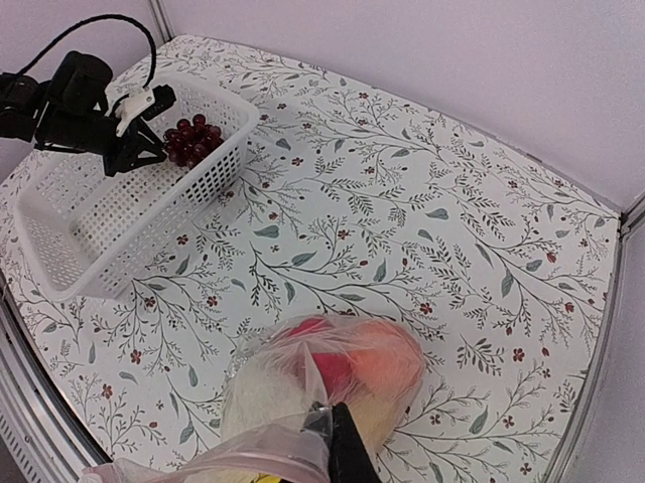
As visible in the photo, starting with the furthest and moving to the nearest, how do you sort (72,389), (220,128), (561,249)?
1. (220,128)
2. (561,249)
3. (72,389)

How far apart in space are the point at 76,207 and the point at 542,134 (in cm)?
78.3

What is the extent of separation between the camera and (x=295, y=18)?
574mm

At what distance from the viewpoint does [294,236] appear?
1.429ft

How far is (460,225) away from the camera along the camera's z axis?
0.430 meters

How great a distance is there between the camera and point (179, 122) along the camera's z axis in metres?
0.458

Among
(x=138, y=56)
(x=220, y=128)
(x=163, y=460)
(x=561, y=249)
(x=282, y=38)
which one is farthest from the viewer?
(x=138, y=56)

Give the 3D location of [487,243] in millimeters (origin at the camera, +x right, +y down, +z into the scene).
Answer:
(214, 5, 416)

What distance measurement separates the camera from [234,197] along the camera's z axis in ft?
1.555

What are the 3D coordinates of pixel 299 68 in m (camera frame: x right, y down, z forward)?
(-0.048, -0.343, 0.633)

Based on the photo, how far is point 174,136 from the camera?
0.462m

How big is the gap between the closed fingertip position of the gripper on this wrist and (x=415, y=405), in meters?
0.278

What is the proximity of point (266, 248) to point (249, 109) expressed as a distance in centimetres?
18.0

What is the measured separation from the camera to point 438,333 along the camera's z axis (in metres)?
0.363

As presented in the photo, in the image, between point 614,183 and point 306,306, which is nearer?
point 306,306

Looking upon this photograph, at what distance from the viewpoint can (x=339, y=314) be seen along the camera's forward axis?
380 millimetres

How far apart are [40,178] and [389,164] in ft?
1.768

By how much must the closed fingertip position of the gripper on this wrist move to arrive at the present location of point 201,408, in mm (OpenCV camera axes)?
(-137, 134, 238)

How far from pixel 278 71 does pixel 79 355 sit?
611mm

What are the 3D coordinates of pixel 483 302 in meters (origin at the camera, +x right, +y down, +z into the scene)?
(0.190, 0.075, 0.376)

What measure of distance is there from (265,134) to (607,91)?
534 millimetres

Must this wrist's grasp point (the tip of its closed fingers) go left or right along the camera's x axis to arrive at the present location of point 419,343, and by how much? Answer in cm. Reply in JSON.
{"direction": "right", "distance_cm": 10.4}

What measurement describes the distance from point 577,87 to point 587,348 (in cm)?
36.1

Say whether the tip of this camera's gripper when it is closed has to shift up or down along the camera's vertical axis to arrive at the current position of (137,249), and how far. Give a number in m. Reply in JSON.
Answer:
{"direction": "up", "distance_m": 0.040}

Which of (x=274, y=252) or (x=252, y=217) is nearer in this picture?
(x=274, y=252)

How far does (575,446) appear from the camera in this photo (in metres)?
0.278

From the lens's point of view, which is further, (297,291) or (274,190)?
(274,190)
